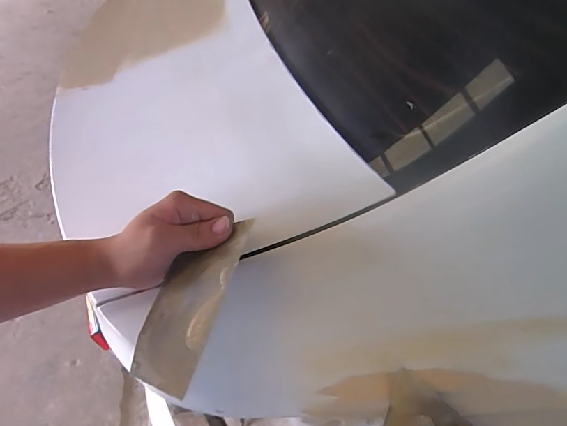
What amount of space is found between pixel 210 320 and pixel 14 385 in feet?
5.214

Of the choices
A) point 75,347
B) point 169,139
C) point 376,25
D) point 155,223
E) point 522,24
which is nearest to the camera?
point 155,223

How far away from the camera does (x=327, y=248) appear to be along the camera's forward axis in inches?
14.51

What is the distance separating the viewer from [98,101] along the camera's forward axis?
0.633 metres

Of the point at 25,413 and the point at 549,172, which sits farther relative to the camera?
the point at 25,413

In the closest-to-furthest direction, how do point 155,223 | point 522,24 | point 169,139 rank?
point 155,223 → point 522,24 → point 169,139

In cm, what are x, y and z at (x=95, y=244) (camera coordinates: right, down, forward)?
(-17.0, 2.9, 35.5)

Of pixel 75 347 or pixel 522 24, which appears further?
pixel 75 347

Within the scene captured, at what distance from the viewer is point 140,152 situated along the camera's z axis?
60.5 centimetres

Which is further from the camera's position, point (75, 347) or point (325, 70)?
point (75, 347)

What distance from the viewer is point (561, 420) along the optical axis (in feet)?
1.124

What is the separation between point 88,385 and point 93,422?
136mm

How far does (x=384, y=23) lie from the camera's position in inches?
19.21

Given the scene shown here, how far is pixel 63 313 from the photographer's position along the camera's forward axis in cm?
157.2

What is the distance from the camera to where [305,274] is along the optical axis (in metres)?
0.366

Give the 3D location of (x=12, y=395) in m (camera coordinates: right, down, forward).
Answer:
(-0.989, 0.667, 1.437)

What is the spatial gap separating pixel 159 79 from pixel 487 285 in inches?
21.18

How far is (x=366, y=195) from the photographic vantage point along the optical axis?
0.381 m

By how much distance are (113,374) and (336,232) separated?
1.374 m

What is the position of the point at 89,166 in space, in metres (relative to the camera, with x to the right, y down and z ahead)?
(-0.295, -0.070, 0.598)

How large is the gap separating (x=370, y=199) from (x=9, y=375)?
5.535 ft

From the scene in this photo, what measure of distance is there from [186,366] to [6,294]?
0.192 m

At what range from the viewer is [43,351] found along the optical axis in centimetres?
150.9
